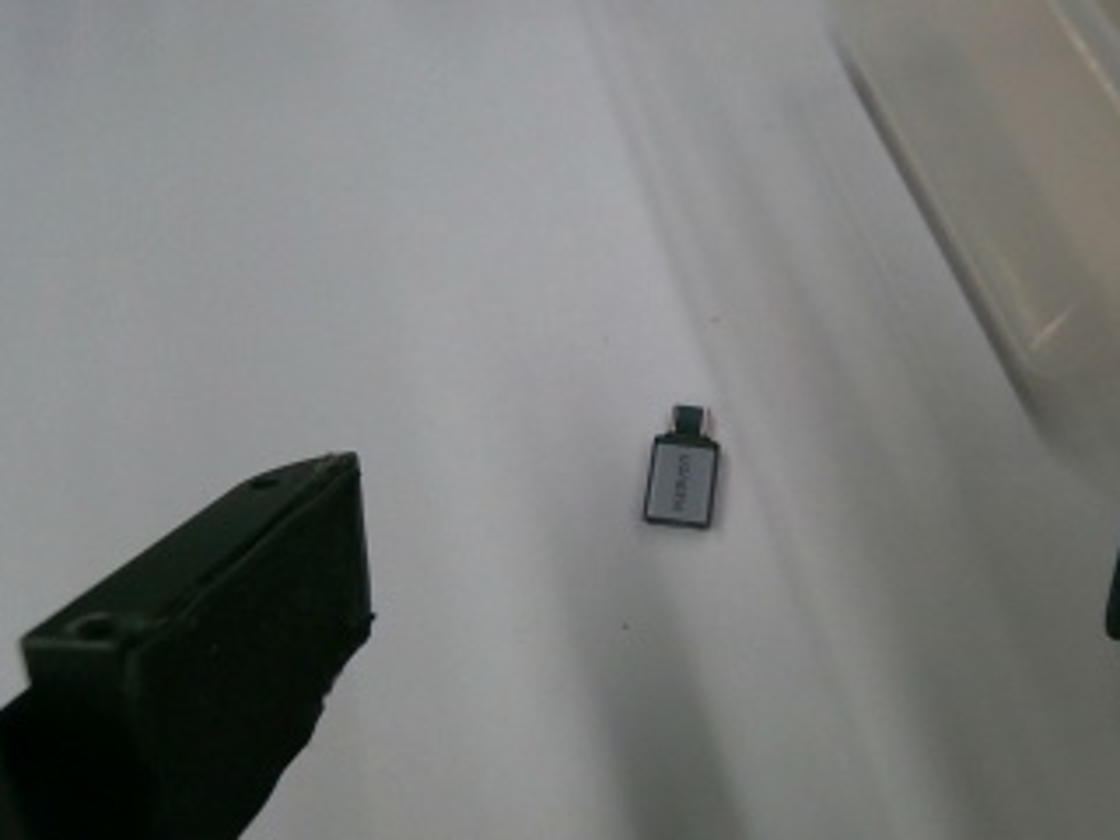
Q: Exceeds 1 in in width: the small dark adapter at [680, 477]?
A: nope
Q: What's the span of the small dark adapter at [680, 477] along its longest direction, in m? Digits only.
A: 0.026
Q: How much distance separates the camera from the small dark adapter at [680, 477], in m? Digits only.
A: 0.162
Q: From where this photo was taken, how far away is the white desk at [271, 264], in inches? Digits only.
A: 7.4
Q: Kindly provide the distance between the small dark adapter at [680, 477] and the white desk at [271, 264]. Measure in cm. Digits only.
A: 11.6
